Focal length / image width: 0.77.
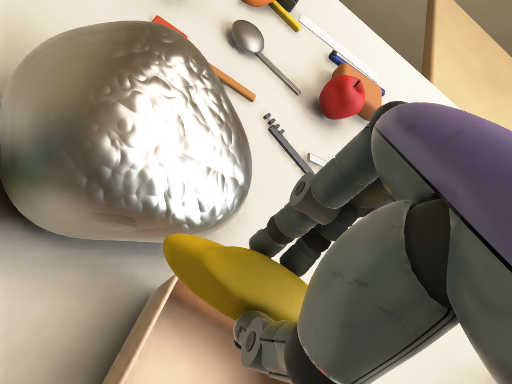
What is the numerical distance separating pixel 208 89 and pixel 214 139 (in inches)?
1.59

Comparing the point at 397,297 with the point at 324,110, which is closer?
the point at 397,297

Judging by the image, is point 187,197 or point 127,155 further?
point 187,197

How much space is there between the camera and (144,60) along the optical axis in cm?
27.3

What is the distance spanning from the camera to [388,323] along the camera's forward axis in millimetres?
81

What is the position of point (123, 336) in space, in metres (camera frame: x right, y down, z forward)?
(-0.090, 0.099, 0.273)

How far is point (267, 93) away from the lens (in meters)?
0.48

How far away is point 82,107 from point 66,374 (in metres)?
0.16

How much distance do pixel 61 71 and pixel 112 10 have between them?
0.616 feet

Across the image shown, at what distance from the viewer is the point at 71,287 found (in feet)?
0.88

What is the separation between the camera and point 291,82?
0.51 meters

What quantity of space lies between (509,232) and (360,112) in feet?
1.69

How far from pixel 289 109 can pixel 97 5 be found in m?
0.23

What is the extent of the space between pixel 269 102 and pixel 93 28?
23.1 centimetres

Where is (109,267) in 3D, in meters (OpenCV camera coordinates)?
(-0.106, 0.054, 0.289)

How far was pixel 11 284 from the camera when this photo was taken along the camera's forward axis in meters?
0.25

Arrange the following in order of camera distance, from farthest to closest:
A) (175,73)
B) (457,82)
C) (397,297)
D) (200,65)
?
(457,82) → (200,65) → (175,73) → (397,297)

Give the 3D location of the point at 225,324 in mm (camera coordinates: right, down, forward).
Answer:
(-23, 102, 307)

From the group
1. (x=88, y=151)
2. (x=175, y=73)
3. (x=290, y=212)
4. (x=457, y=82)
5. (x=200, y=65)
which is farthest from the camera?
(x=457, y=82)

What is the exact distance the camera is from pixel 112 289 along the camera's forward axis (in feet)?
0.93

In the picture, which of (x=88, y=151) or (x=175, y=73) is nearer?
(x=88, y=151)

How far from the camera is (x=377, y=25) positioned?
8.367 feet

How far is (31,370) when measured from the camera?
9.36 inches
